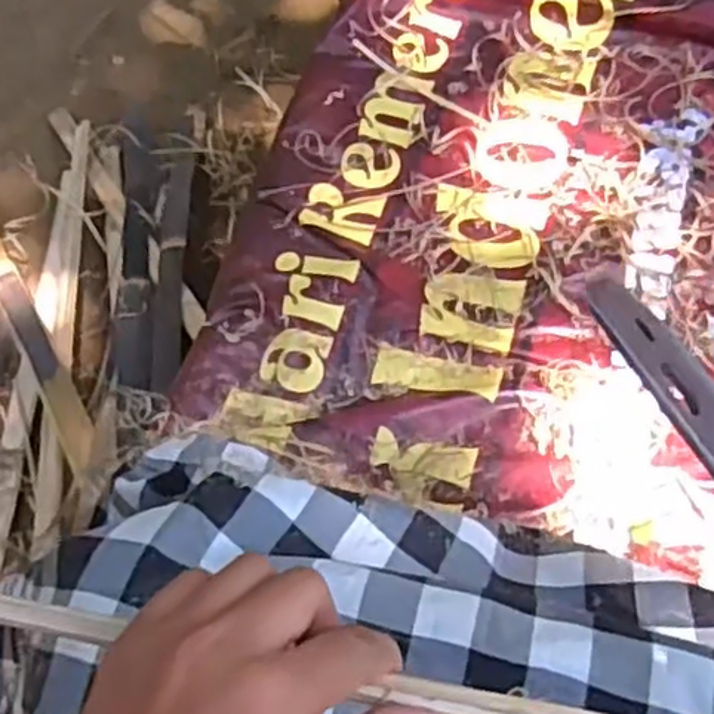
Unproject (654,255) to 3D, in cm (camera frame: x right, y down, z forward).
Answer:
(25.7, -8.8, 76.8)

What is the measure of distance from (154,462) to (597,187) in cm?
43.9

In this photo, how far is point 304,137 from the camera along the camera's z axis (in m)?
0.842

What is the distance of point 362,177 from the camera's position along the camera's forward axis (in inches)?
32.72

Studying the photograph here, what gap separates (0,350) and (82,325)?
0.344 ft

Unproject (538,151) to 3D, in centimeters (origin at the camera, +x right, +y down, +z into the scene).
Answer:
(16.8, -19.0, 82.1)

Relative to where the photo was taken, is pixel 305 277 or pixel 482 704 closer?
pixel 482 704

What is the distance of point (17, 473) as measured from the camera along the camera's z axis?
1149 mm

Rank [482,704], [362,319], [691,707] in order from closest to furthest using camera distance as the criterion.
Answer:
[482,704]
[691,707]
[362,319]

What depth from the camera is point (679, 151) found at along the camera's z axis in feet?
2.644

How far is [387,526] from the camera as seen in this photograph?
0.539 m

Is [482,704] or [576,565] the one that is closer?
[482,704]

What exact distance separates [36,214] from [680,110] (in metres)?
0.902

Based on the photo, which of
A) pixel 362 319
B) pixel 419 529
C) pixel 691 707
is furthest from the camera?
pixel 362 319

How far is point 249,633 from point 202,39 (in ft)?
4.448

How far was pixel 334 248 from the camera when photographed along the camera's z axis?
79.6 centimetres

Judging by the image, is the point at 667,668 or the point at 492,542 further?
the point at 492,542

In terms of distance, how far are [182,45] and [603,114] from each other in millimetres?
868

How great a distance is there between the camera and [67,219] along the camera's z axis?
1.231 meters

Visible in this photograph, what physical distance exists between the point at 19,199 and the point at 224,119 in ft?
1.048

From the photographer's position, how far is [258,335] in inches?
30.09

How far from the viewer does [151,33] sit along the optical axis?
4.861 ft

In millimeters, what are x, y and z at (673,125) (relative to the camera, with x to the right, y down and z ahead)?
(297, -217, 825)
